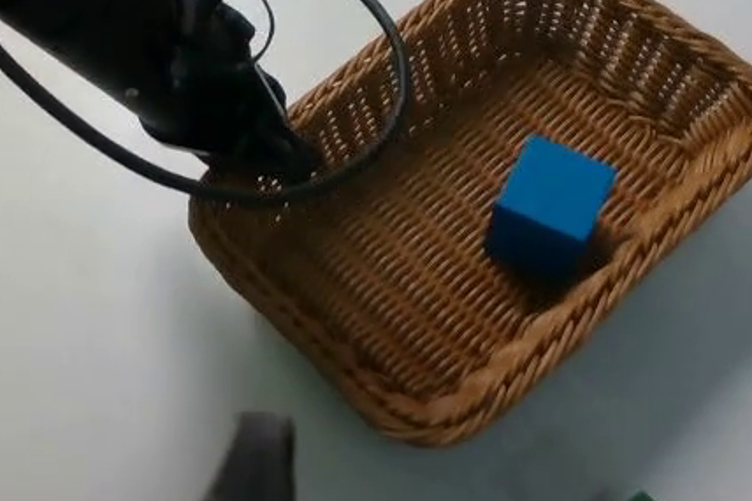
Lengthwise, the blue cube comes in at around 7.4 cm.
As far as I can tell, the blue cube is 55.9 cm from the camera.
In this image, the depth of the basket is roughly 60.5 cm.
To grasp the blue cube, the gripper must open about 5.1 cm.
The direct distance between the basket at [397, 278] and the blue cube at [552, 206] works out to 9.6 cm.
